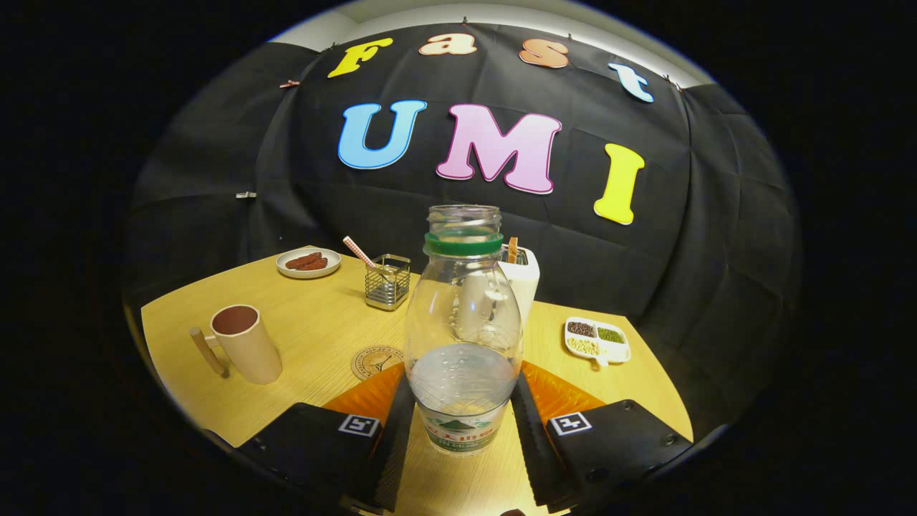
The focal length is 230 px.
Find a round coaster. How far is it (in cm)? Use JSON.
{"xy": [377, 357], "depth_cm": 32.0}
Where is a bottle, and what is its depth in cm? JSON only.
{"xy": [463, 350], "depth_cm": 9.2}
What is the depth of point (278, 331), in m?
0.308
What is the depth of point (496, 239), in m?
0.095
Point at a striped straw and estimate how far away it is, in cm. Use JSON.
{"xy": [348, 244], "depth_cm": 42.4}
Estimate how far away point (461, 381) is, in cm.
9.3
